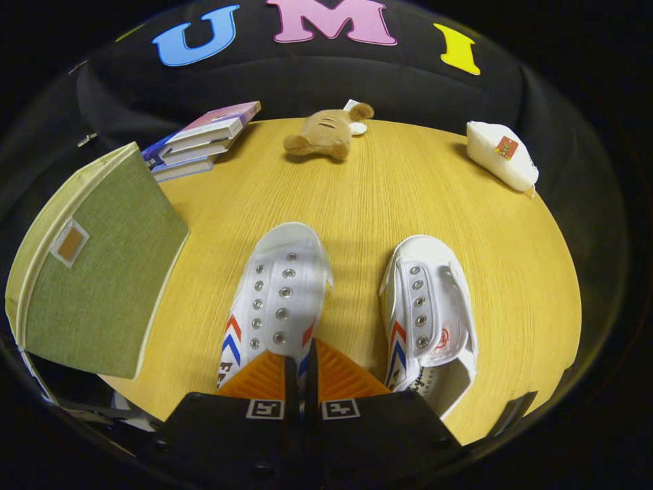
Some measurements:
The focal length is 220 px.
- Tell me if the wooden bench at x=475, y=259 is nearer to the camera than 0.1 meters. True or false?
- false
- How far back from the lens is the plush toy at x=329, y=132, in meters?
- 0.357 meters
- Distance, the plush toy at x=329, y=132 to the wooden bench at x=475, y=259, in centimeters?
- 33.1 centimeters
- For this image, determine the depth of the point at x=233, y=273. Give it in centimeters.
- 24.9 centimeters
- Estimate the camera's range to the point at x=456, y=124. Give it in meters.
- 0.552 meters
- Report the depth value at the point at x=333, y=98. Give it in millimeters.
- 546 millimeters
